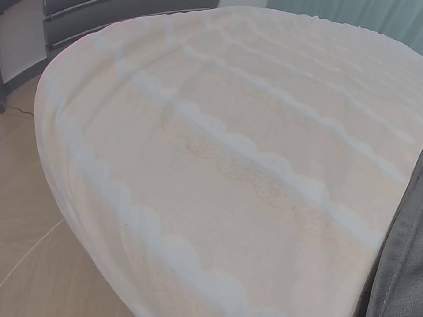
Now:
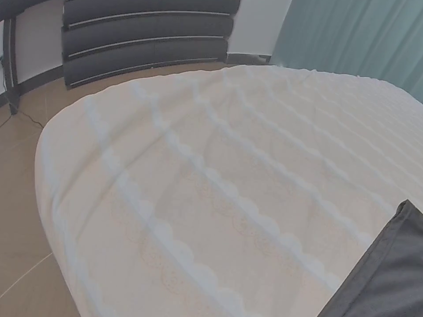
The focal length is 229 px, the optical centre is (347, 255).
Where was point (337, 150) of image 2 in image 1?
[357, 71]
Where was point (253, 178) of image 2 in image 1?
[281, 77]
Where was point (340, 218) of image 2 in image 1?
[376, 117]
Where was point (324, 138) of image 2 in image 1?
[342, 61]
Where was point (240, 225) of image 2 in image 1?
[276, 106]
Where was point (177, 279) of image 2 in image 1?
[207, 144]
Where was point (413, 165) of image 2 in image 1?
out of view
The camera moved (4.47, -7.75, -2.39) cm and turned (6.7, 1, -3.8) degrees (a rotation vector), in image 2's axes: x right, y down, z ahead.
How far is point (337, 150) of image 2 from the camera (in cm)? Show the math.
In image 1: (357, 71)
Lens distortion: too large to triangulate
Depth ≈ 35.2 cm
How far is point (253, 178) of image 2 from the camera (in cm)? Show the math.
In image 1: (281, 77)
Lens distortion: too large to triangulate
Depth ≈ 23.5 cm
